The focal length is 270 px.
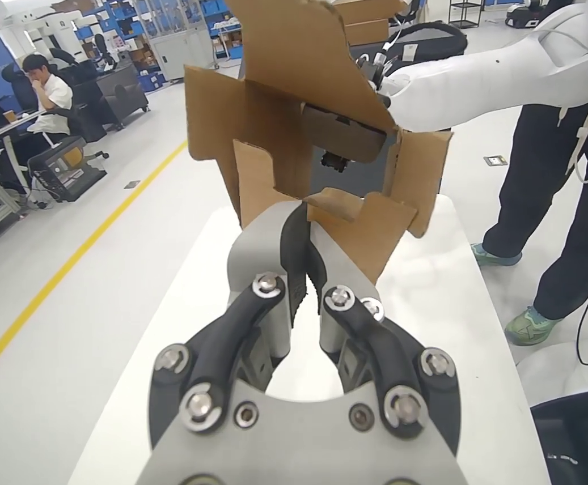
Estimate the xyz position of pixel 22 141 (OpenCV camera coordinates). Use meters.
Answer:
(-2.456, -0.898, 2.308)

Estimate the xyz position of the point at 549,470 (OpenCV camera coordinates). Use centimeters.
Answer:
(56.6, 51.3, 53.9)

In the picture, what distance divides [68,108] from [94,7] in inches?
156.99

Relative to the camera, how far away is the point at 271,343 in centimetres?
9.2

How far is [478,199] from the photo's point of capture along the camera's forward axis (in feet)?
4.988

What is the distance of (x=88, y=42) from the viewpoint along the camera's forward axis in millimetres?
3536

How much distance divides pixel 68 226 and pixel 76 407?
1579 millimetres

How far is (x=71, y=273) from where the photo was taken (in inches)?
66.94

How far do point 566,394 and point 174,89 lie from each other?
6.110 m

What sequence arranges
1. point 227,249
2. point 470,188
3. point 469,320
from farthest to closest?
point 470,188 → point 227,249 → point 469,320

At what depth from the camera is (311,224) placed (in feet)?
0.428

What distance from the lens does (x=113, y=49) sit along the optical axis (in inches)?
154.40

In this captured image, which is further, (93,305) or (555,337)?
(93,305)

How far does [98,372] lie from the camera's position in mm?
1193

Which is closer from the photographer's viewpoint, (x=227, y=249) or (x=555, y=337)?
(x=227, y=249)

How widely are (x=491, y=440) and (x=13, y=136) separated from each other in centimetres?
350.1

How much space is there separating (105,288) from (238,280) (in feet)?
5.908

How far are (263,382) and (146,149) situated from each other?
348.5cm

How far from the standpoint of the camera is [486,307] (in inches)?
16.20

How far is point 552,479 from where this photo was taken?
522 mm

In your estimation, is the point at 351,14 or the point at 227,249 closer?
the point at 227,249

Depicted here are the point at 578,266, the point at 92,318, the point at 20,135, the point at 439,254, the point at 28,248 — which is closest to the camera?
the point at 439,254

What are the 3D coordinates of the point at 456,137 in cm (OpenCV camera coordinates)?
(128.9, -82.6, 202.9)
